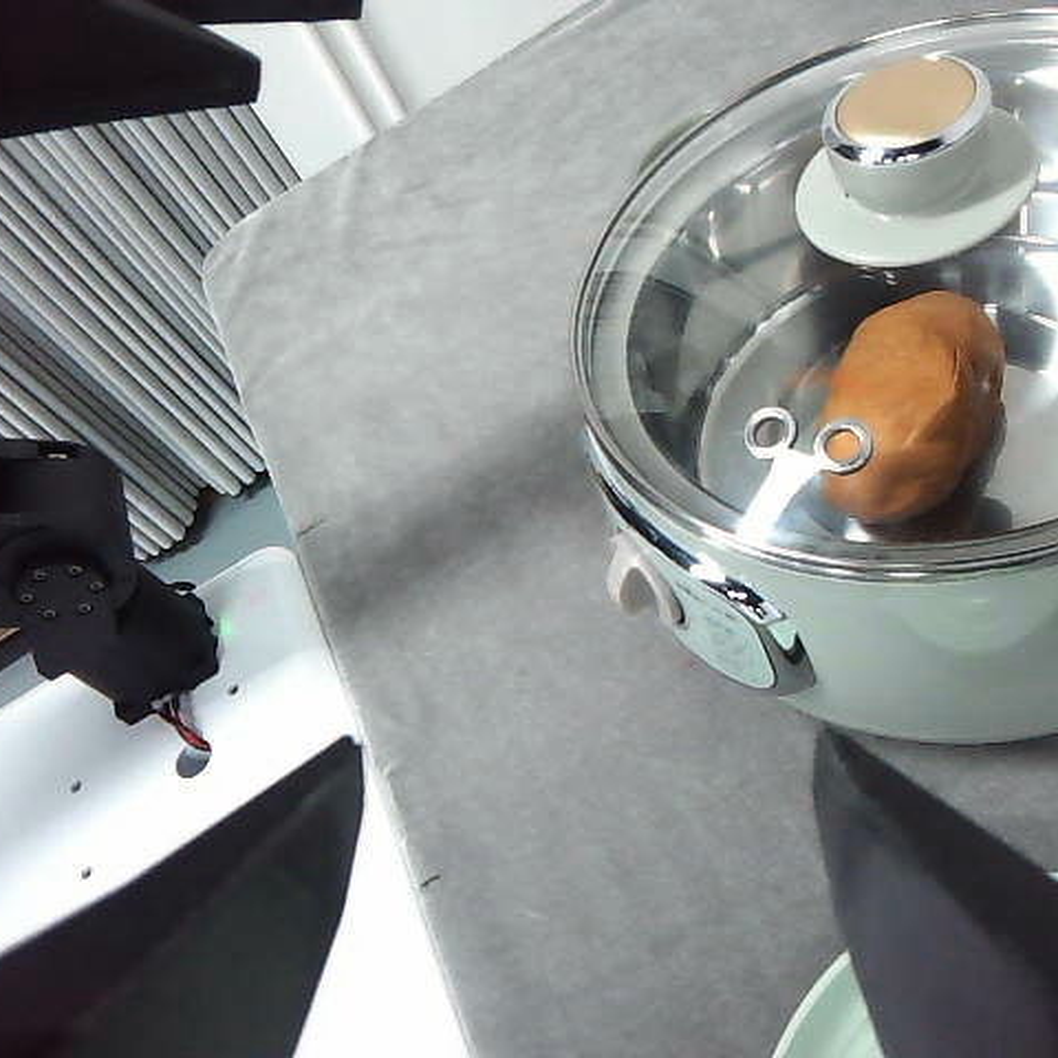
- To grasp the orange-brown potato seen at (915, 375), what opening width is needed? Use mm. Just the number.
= 59
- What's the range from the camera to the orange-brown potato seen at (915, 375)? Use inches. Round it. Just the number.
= 13
